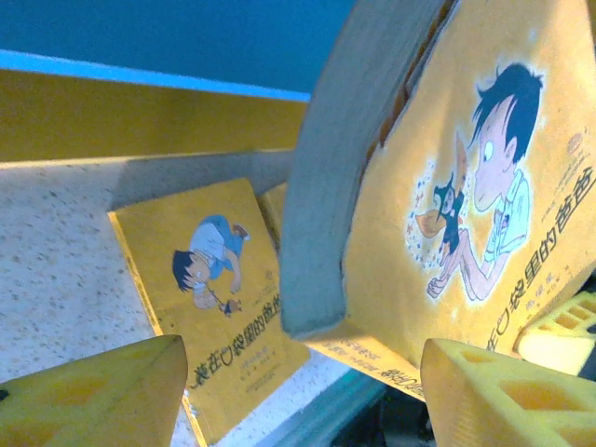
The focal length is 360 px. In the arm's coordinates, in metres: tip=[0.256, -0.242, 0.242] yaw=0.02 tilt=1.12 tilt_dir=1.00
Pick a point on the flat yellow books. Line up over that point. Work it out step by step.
Flat yellow books: pixel (209, 298)
Spot straight below the gripper: (43, 357)
Gap right in the picture ~ 0.115 m
Gap up in the picture ~ 0.053 m
Picture right, in the arm's axes = (cos(yaw), sin(yaw)) = (cos(0.02), sin(0.02)) = (1.000, 0.020)
Picture up, in the arm's axes = (-sin(yaw), cos(yaw)) = (-0.020, 1.000)
Move = gap right * picture right + gap up * picture up = 0.115 * (1.000, 0.020) + 0.053 * (-0.020, 1.000) = (0.114, 0.055) m
Target = tip + move = (0.256, -0.242) + (0.114, 0.055) = (0.370, -0.187) m
Length of the move = sqrt(0.114**2 + 0.055**2) = 0.127 m
Lined up already (within 0.02 m)? 0.127 >= 0.02, so no
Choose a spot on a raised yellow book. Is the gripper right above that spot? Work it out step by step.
Raised yellow book: pixel (466, 205)
Spot straight below the gripper: (43, 357)
Gap right in the picture ~ 0.042 m
Gap up in the picture ~ 0.047 m
Picture right, in the arm's axes = (cos(yaw), sin(yaw)) = (cos(0.02), sin(0.02)) = (1.000, 0.020)
Picture up, in the arm's axes = (-sin(yaw), cos(yaw)) = (-0.020, 1.000)
Move = gap right * picture right + gap up * picture up = 0.042 * (1.000, 0.020) + 0.047 * (-0.020, 1.000) = (0.041, 0.048) m
Target = tip + move = (0.256, -0.242) + (0.041, 0.048) = (0.297, -0.194) m
Length of the move = sqrt(0.041**2 + 0.048**2) = 0.063 m
Lined up (within 0.02 m)? 0.063 >= 0.02, so no
